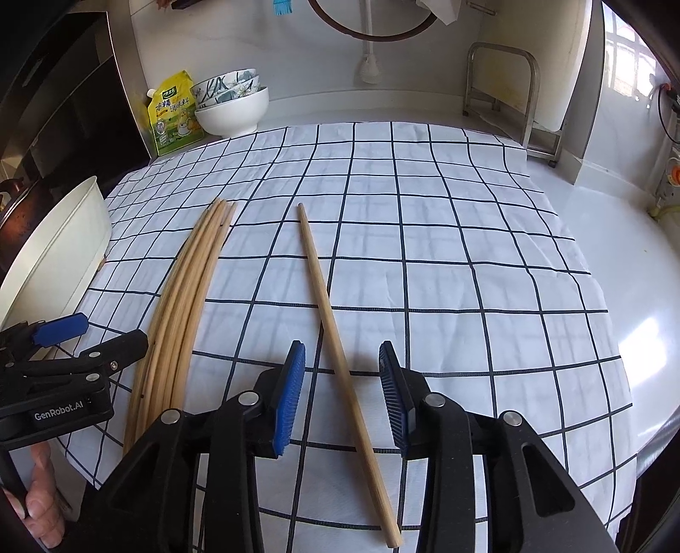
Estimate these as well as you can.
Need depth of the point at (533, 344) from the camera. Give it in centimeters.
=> 12.2 cm
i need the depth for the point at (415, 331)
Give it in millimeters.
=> 136 mm
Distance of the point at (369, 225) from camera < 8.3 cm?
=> no
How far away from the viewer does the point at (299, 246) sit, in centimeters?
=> 18.3 cm
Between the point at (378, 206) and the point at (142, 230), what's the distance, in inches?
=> 10.1 in
